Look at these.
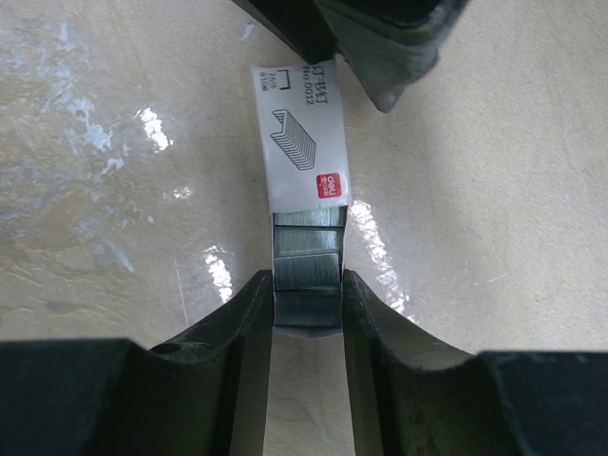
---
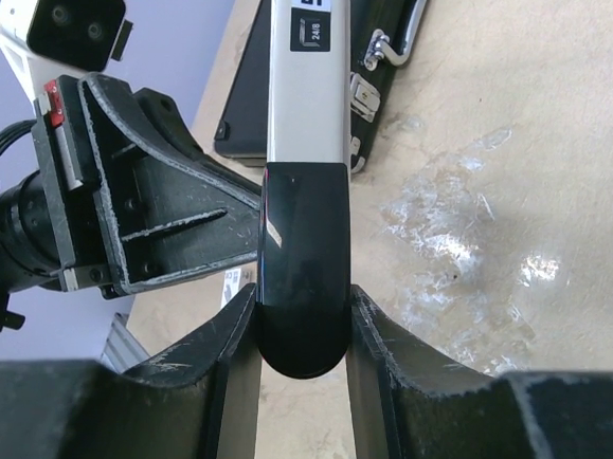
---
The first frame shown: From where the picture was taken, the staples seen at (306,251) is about 5 inches away.
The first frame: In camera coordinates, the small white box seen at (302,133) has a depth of 5 inches.
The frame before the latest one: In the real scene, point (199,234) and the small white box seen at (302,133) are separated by 2 inches, point to point.
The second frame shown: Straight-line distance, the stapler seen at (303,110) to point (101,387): 4 inches.
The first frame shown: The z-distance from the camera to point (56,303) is 6 inches.
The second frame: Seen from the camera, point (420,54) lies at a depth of 15 inches.
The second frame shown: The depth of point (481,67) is 12 inches.
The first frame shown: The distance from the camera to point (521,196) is 6 inches.
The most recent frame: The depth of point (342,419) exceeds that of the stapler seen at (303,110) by 7 inches.
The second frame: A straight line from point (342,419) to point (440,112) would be 10 inches long.
